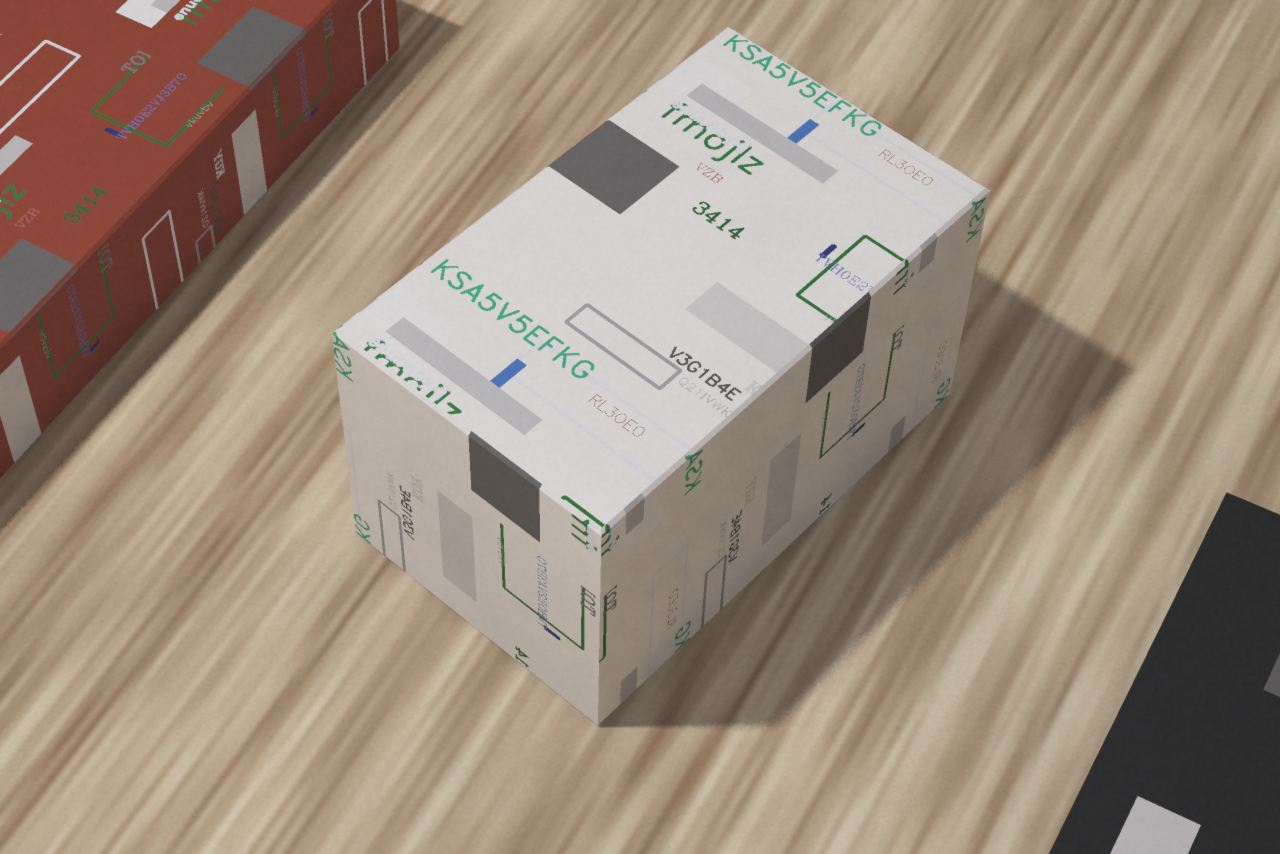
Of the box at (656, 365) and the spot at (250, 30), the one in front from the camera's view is the box at (656, 365).
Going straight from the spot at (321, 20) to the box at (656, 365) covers 15 cm.
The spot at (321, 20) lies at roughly 57 cm from the camera.
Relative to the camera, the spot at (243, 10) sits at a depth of 57 cm.
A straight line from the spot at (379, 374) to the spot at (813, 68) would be 19 cm long.
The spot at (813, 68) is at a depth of 61 cm.
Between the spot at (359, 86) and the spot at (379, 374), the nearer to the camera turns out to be the spot at (379, 374).
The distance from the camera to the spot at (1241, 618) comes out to 50 cm.
